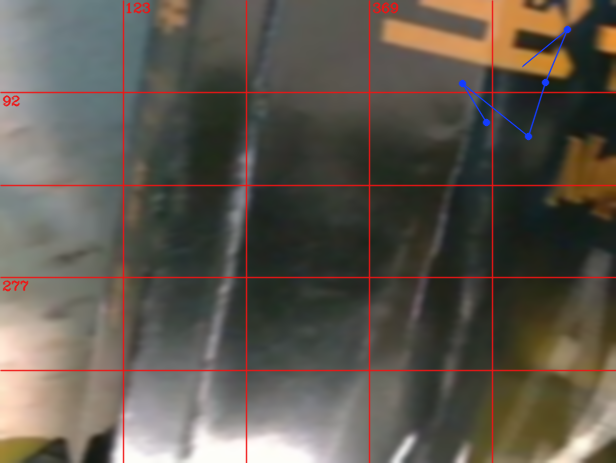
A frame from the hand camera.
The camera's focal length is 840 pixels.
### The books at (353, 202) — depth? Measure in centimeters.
~8.7 cm

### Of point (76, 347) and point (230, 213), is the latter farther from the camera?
no

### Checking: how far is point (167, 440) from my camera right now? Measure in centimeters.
~8.8 cm

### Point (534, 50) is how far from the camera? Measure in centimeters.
~9.2 cm

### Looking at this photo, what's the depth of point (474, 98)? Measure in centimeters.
~8.9 cm

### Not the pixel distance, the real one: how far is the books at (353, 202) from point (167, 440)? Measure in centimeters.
~3.0 cm

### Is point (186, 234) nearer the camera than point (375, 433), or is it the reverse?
point (186, 234)

